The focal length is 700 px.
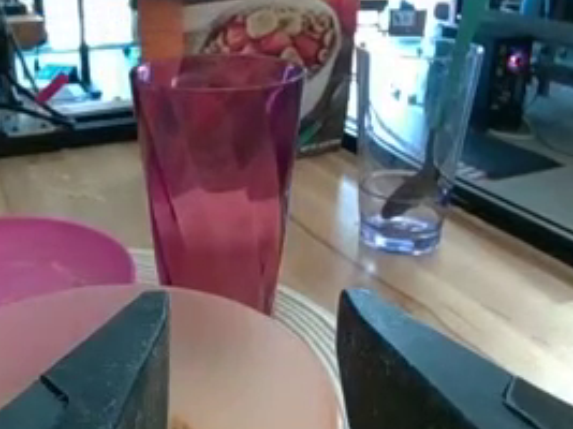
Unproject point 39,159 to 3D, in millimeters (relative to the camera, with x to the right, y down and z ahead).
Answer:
(-255, -56, 695)

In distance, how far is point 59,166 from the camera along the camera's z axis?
67.5 centimetres

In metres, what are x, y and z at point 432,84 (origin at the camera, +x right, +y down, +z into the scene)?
(0.092, -0.084, 0.463)

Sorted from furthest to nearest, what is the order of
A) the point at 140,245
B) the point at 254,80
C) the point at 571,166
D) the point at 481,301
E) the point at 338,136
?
the point at 571,166
the point at 338,136
the point at 140,245
the point at 481,301
the point at 254,80

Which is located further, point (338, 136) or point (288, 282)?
point (338, 136)

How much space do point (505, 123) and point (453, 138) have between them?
3.491 m

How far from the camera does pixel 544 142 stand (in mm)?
3586

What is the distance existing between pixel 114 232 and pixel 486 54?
3.442 m

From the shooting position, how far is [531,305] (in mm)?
459

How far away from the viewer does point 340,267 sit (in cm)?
49.3

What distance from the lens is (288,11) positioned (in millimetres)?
638

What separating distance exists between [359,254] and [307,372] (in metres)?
0.249

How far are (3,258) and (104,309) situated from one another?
0.193 m

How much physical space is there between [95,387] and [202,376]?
24.9 cm

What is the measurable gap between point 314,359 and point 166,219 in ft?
0.399

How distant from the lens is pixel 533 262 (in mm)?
514

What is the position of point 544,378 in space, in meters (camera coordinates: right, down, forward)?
(0.134, 0.087, 0.386)

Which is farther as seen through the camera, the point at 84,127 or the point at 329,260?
the point at 84,127

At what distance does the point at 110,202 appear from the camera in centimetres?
58.9

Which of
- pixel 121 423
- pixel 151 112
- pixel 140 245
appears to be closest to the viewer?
pixel 121 423

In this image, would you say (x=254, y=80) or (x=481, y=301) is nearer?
(x=254, y=80)

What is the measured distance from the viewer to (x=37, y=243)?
47.7cm

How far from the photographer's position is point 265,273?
0.372 meters
